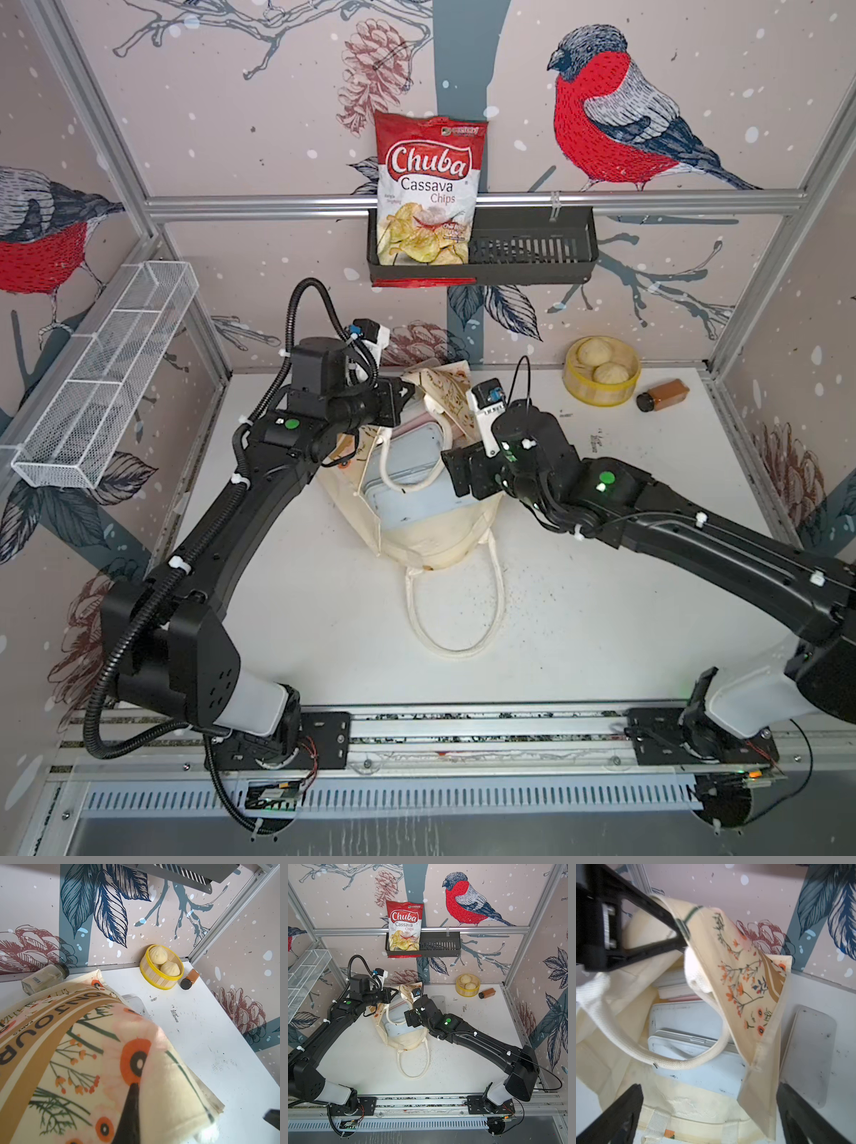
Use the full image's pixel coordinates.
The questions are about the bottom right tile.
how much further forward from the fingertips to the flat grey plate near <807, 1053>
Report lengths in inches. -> 7.8 inches or so.
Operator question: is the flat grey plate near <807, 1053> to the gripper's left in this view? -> No
